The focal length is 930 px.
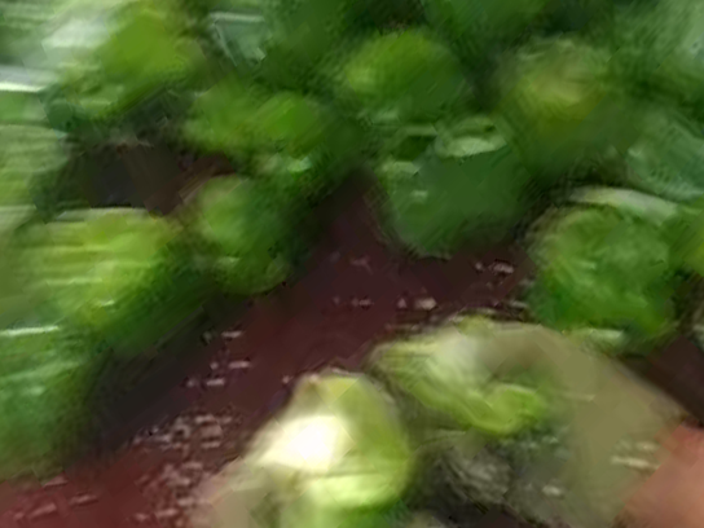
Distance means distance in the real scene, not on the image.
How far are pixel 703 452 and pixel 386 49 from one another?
325 mm

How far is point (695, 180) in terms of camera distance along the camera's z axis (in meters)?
0.59

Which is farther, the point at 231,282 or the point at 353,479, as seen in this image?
the point at 231,282

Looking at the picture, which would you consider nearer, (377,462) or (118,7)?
(377,462)

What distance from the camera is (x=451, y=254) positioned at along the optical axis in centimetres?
61.5

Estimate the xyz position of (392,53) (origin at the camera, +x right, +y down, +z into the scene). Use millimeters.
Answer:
(27, -139, 610)

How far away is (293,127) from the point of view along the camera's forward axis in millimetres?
605

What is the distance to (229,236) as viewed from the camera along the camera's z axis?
57.8 cm

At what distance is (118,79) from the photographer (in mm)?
617

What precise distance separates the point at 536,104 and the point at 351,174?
0.13 meters

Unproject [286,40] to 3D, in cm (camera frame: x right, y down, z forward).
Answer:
(-4.4, -14.9, 61.9)

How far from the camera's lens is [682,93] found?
0.59m

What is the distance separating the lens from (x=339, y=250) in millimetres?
609

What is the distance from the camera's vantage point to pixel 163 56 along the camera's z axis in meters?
0.62

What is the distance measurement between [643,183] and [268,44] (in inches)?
10.63

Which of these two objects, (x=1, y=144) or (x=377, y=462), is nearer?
(x=377, y=462)

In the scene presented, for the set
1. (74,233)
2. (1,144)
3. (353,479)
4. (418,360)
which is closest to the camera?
(353,479)

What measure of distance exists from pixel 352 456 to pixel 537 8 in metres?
0.33

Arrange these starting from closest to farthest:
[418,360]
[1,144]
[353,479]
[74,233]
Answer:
1. [353,479]
2. [418,360]
3. [74,233]
4. [1,144]

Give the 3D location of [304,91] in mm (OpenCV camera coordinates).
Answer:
(-32, -116, 623)

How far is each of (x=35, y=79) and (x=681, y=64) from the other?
1.379ft

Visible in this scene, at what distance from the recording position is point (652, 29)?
59.1cm

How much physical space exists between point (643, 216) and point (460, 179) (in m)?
0.12
